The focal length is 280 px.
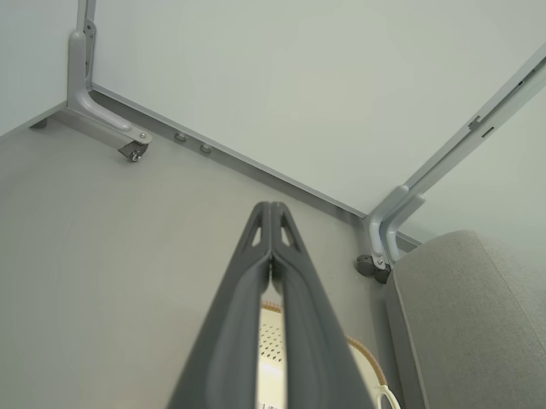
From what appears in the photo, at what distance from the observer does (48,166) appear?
0.634 metres

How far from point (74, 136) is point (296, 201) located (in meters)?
0.709

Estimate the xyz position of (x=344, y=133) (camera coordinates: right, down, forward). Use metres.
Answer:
(0.210, -0.207, 0.825)

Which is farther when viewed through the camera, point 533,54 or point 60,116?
point 60,116

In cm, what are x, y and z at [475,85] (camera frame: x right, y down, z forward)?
(51.7, -30.5, 71.6)

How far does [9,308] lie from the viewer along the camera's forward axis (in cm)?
42.1

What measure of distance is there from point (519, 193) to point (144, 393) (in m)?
1.160

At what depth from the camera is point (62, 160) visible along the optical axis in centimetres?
66.6

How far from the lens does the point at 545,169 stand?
83.0 cm

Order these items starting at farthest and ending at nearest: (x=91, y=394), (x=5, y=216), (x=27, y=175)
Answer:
(x=27, y=175) → (x=5, y=216) → (x=91, y=394)

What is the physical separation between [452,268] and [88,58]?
1.067 m

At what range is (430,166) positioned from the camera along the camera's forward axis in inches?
34.20

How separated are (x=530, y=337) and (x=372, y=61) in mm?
662

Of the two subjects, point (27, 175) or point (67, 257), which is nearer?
point (67, 257)

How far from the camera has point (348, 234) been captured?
102.5 centimetres

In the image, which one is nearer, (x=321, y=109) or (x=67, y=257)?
(x=67, y=257)

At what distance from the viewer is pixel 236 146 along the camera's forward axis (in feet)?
2.892

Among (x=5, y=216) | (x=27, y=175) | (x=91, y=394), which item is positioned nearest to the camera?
(x=91, y=394)

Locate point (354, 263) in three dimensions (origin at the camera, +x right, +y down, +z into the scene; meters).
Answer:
(0.270, 0.198, 0.923)

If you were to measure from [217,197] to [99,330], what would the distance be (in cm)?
47.1

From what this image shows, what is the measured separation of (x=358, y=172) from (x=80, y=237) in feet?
2.555

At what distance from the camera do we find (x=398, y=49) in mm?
684

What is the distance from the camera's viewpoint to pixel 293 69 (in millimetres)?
729
